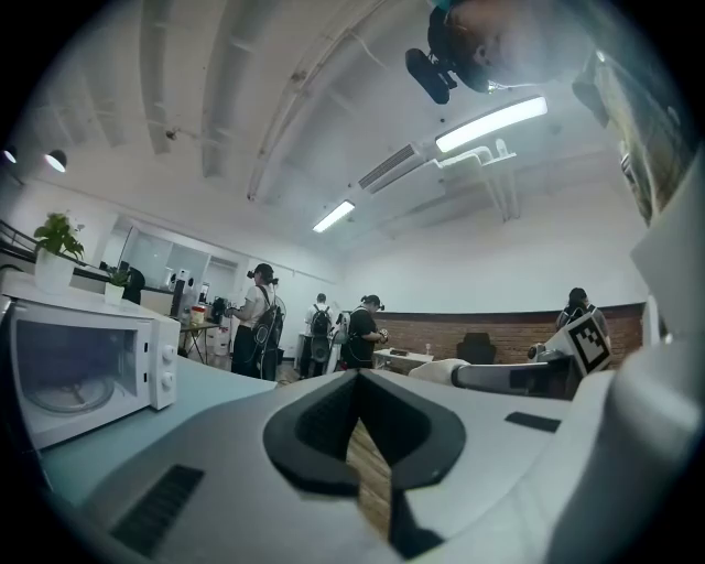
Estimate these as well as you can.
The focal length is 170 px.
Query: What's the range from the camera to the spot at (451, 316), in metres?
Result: 2.41
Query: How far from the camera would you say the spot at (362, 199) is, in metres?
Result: 2.74
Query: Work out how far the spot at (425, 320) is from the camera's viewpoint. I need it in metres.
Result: 2.72
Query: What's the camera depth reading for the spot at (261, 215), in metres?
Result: 3.30
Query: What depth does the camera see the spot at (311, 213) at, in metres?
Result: 3.55
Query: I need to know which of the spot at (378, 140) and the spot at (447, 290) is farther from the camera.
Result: spot at (447, 290)
